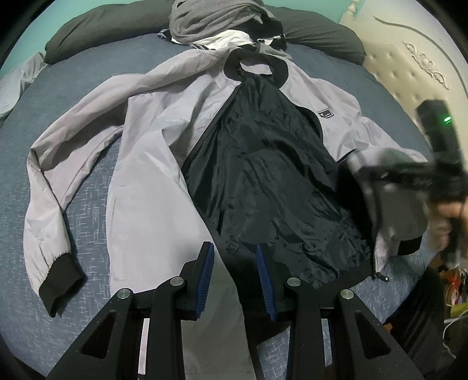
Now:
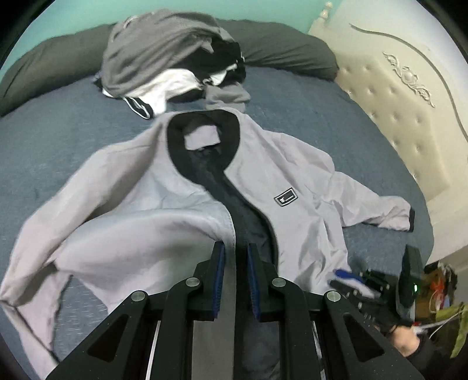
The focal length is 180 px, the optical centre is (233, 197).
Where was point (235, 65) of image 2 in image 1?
[279, 36]
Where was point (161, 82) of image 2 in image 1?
[224, 36]
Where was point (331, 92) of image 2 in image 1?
[359, 73]
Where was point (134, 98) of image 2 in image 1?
[201, 45]
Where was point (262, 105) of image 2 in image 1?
[301, 64]
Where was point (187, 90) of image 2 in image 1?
[245, 44]
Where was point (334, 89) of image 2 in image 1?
[362, 70]
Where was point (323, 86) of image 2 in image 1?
[352, 67]
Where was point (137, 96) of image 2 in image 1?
[203, 44]
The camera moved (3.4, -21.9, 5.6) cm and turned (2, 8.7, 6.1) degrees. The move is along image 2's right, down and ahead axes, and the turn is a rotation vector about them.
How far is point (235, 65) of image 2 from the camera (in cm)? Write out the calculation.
In image 1: (279, 36)
Lens distortion: too large to triangulate
Depth by eye: about 47.8 cm
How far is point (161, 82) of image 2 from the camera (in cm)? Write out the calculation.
In image 1: (224, 36)
Lens distortion: too large to triangulate
Depth by eye: about 37.2 cm
